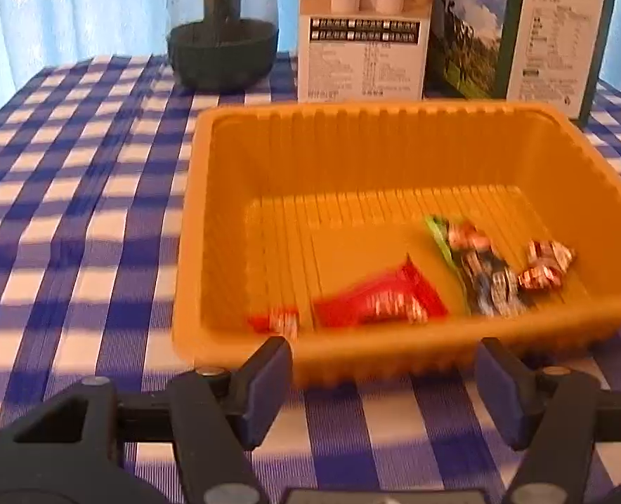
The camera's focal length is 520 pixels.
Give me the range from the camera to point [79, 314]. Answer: Point [79, 314] sits 29.8 centimetres from the camera.
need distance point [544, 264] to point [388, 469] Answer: Measured in 3D, the distance from point [544, 264] to point [388, 469] is 16.8 centimetres.
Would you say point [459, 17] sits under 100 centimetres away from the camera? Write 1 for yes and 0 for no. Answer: 1
